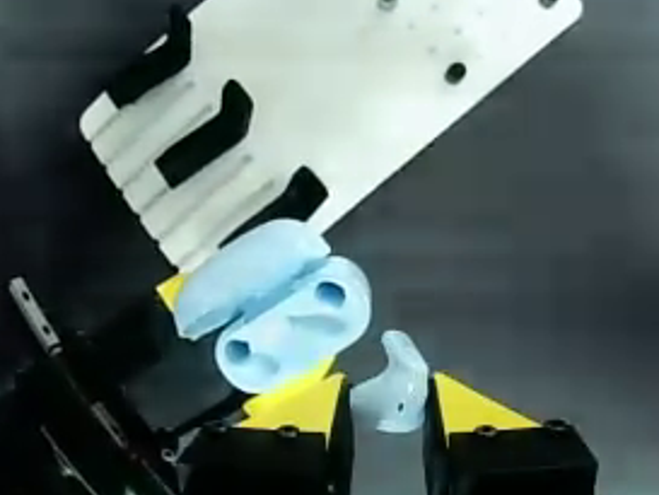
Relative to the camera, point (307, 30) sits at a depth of 11.1 inches.
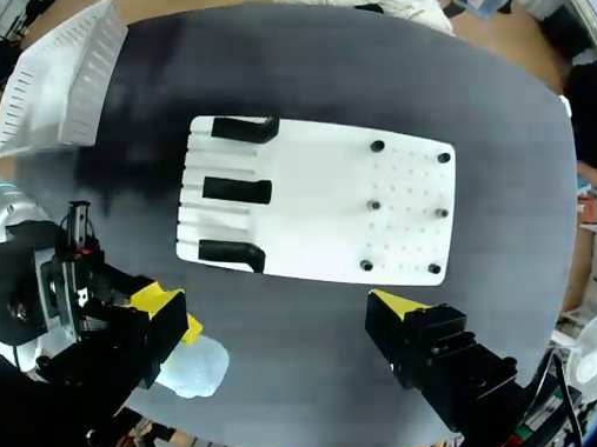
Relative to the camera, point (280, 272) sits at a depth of 9.7 inches.
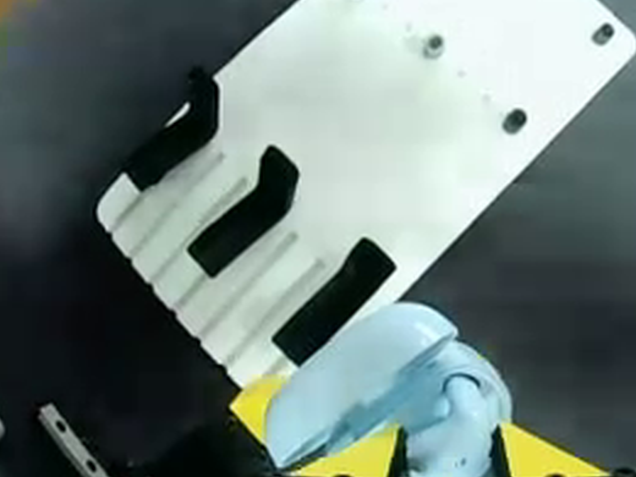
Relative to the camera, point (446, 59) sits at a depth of 10.3 inches.
